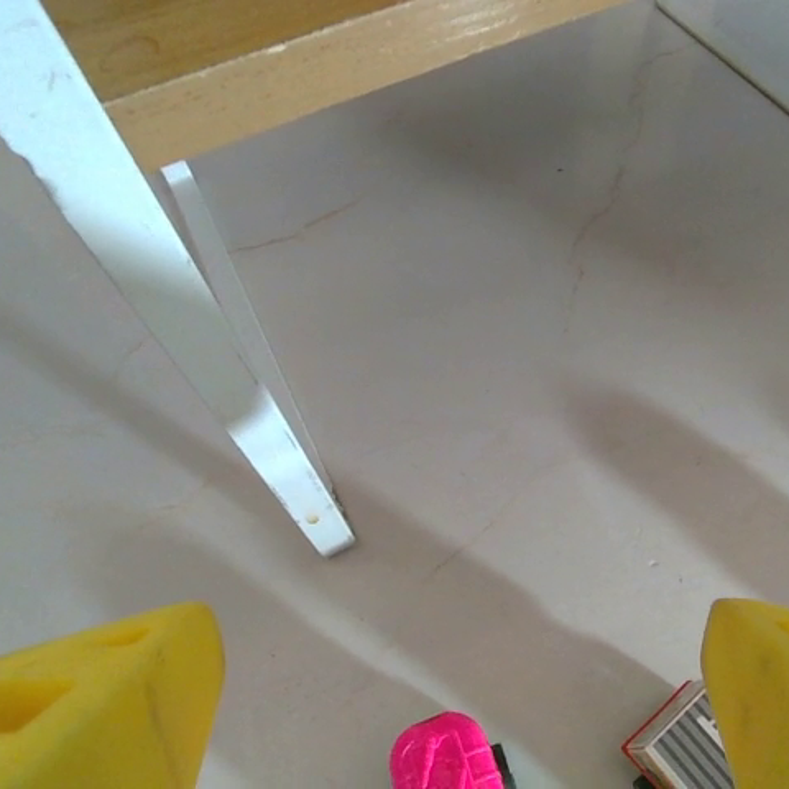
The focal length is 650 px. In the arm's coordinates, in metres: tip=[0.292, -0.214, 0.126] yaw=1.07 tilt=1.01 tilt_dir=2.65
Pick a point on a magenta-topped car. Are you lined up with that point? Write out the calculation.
Magenta-topped car: at (446, 758)
Where the gripper would land if lowered vertically: (465, 706)
Offset right in the picture ~ -0.005 m
Offset up in the picture ~ -0.012 m
Picture right, in the arm's axes = (cos(yaw), sin(yaw)) = (cos(1.07), sin(1.07)) = (0.480, 0.877)
Picture up, in the arm's axes = (-sin(yaw), cos(yaw)) = (-0.877, 0.480)
Move = offset right * picture right + offset up * picture up = -0.005 * (0.480, 0.877) + (-0.012) * (-0.877, 0.480) = (0.008, -0.010) m
Goal = tip + move = (0.292, -0.214) + (0.008, -0.010) = (0.300, -0.224) m
Length of the move = sqrt(0.008**2 + (-0.010)**2) = 0.013 m
Lined up (within 0.02 m)? 0.013 < 0.02, so yes
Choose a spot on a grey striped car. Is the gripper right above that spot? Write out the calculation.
Grey striped car: at (679, 750)
Where the gripper would land if lowered vertically: (465, 706)
Offset right in the picture ~ 0.049 m
Offset up in the picture ~ -0.011 m
Picture right, in the arm's axes = (cos(yaw), sin(yaw)) = (cos(1.07), sin(1.07)) = (0.480, 0.877)
Picture up, in the arm's axes = (-sin(yaw), cos(yaw)) = (-0.877, 0.480)
Move = offset right * picture right + offset up * picture up = 0.049 * (0.480, 0.877) + (-0.011) * (-0.877, 0.480) = (0.033, 0.038) m
Goal = tip + move = (0.292, -0.214) + (0.033, 0.038) = (0.325, -0.176) m
Length of the move = sqrt(0.033**2 + 0.038**2) = 0.050 m
Lined up (within 0.02 m)? 0.050 >= 0.02, so no
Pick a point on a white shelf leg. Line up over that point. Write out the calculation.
White shelf leg: at (276, 444)
Where the gripper would land if lowered vertically: (465, 706)
Offset right in the picture ~ -0.043 m
Offset up in the picture ~ 0.049 m
Picture right, in the arm's axes = (cos(yaw), sin(yaw)) = (cos(1.07), sin(1.07)) = (0.480, 0.877)
Picture up, in the arm's axes = (-sin(yaw), cos(yaw)) = (-0.877, 0.480)
Move = offset right * picture right + offset up * picture up = -0.043 * (0.480, 0.877) + 0.049 * (-0.877, 0.480) = (-0.064, -0.014) m
Goal = tip + move = (0.292, -0.214) + (-0.064, -0.014) = (0.228, -0.228) m
Length of the move = sqrt((-0.064)**2 + (-0.014)**2) = 0.066 m
Already lined up (within 0.02 m)? 0.066 >= 0.02, so no
